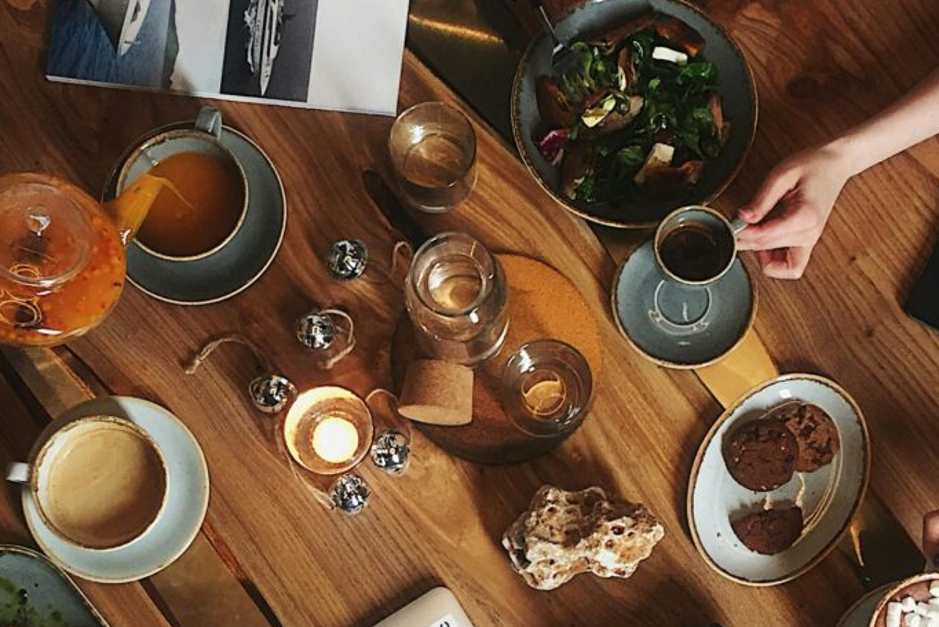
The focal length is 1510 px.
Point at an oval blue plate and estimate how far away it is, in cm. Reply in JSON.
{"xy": [64, 622], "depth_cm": 120.7}
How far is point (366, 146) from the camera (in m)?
1.231
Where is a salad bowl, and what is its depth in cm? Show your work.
Pixel: (638, 135)
Endpoints: (519, 146), (751, 76)
Span in pixels = √((751 - 519)² + (146 - 76)²) = 242 px
Physical span ≈ 19.3 cm
Depth = focal length × physical span / span in pixels = 1510 × 19.3 / 242 = 120.4 cm
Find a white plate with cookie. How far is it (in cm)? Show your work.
Pixel: (779, 478)
Endpoints: (723, 575), (833, 382)
Span in pixels = √((833 - 723)² + (575 - 382)²) = 222 px
Physical span ≈ 17.3 cm
Depth = focal length × physical span / span in pixels = 1510 × 17.3 / 222 = 117.7 cm
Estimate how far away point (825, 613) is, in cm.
119.5
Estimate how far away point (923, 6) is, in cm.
122.4
